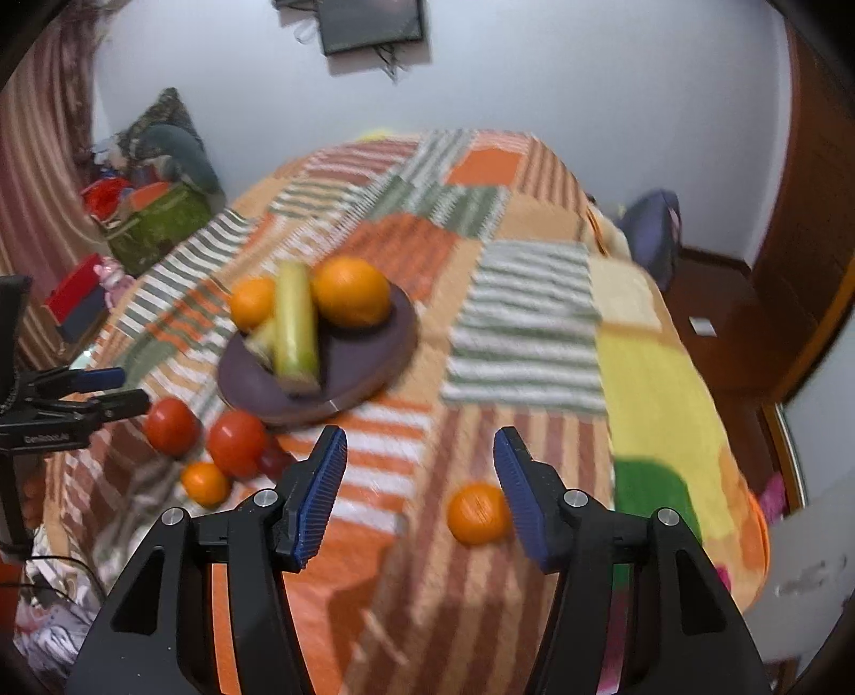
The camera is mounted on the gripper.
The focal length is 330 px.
<question>Suppose I rotate this shot 90° clockwise to make it portrait. Will the red tomato at (170, 428) sit lower or higher in the frame than the orange at (351, 293)?</question>
<answer>Higher</answer>
<question>In a left-right mirrored copy of the photo, which side of the red tomato at (170, 428) is the orange at (351, 293) on, right or left?</question>
<answer>Left</answer>
